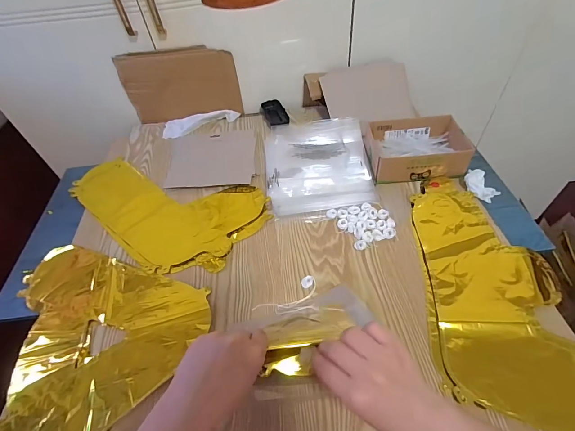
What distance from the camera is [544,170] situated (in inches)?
50.25

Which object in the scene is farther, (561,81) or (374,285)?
(561,81)

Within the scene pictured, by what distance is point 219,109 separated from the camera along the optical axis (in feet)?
2.730

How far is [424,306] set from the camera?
484 mm

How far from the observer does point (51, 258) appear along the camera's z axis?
0.608 metres

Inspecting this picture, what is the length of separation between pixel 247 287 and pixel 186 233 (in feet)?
0.559

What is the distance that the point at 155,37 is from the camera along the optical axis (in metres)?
0.708

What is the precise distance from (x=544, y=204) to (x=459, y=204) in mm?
1069

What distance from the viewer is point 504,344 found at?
437 millimetres

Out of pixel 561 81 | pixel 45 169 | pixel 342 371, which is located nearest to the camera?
pixel 342 371

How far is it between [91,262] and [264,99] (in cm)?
58.4

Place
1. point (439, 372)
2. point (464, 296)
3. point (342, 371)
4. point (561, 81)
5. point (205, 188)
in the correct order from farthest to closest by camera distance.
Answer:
point (561, 81)
point (205, 188)
point (464, 296)
point (439, 372)
point (342, 371)

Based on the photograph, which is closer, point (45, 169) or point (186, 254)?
point (186, 254)

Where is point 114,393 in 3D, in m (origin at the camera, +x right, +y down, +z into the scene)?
(-0.242, 0.249, 0.436)

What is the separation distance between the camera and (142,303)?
1.689ft

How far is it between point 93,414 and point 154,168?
1.649ft

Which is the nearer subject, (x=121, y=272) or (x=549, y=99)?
(x=121, y=272)

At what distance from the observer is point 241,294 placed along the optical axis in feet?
1.707

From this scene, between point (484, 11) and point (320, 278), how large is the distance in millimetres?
809

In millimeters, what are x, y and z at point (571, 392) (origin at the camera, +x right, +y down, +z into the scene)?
(357, 222, 393)

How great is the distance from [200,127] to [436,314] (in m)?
0.696

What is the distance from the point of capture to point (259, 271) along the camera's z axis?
21.38 inches

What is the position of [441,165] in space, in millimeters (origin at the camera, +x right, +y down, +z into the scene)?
(305, -98, 619)
